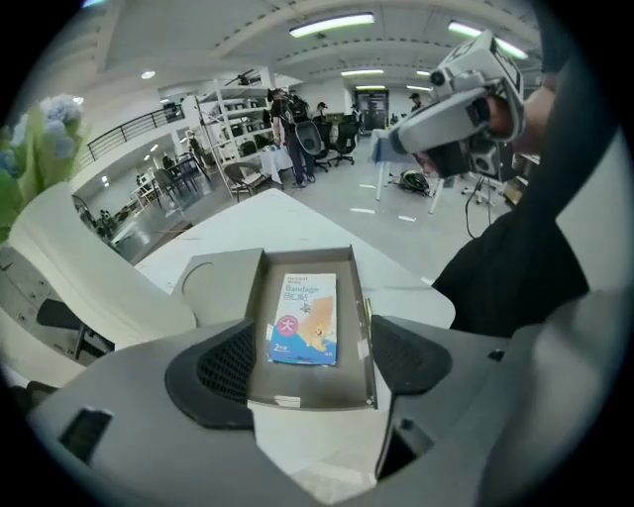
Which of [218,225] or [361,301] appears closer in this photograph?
[361,301]

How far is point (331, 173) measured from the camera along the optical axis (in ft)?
9.12

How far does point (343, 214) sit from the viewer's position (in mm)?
1734

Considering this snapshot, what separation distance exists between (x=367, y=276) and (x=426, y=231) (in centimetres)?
157.0

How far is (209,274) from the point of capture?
0.801ft

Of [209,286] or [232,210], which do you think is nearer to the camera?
[209,286]

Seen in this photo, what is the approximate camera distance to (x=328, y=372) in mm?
156

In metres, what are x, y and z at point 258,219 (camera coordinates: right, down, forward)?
(-0.180, -0.093, 0.448)

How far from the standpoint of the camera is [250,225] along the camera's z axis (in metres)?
0.43

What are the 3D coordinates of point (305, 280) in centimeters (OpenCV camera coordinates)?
(-1.6, 5.3, 24.5)

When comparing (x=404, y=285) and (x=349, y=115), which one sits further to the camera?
(x=349, y=115)

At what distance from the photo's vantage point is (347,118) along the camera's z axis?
225.6 centimetres

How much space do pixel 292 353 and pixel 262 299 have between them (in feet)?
0.35

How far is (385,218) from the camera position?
62.75 inches

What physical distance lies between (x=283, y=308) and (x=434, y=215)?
206.1 cm

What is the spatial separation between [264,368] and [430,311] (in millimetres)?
258

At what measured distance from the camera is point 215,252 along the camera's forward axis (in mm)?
367

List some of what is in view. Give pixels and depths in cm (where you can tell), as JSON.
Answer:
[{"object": "package", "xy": [303, 319], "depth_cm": 19.9}, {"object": "container", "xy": [311, 397]}]
